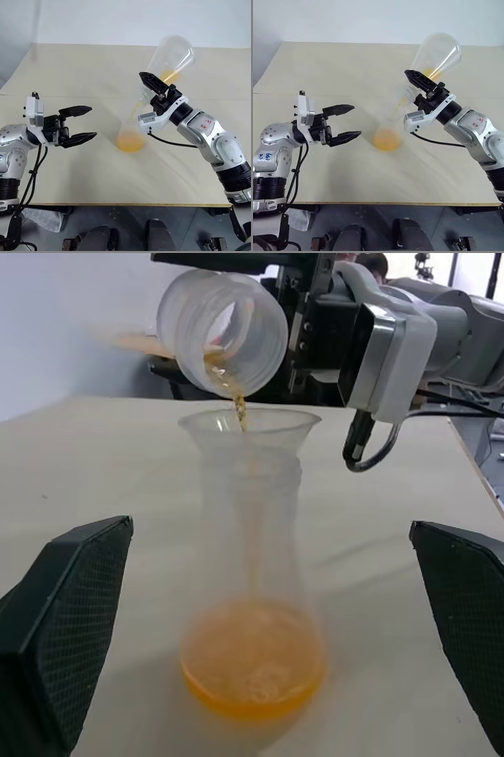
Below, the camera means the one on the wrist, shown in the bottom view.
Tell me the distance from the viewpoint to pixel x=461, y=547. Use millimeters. Around 81 mm.
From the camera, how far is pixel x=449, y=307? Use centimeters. Around 24.9 cm.
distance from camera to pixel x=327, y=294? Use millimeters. Around 185 mm.
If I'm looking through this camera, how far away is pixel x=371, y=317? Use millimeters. Around 172 mm.
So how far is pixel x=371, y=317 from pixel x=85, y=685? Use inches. Around 6.6 in.
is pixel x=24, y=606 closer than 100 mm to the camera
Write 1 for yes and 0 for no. 1
